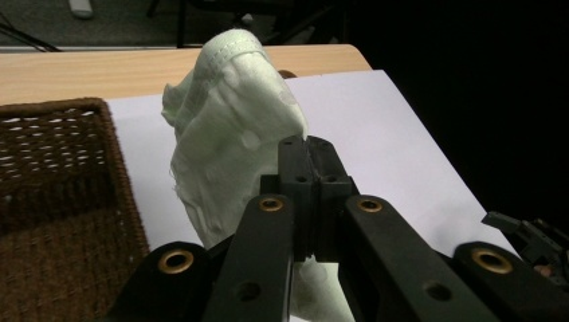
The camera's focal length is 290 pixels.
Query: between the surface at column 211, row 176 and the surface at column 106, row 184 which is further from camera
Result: The surface at column 106, row 184.
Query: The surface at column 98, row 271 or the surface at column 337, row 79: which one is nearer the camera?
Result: The surface at column 98, row 271.
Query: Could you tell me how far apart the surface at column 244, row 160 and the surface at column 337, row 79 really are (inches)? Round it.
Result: Approx. 18 inches.
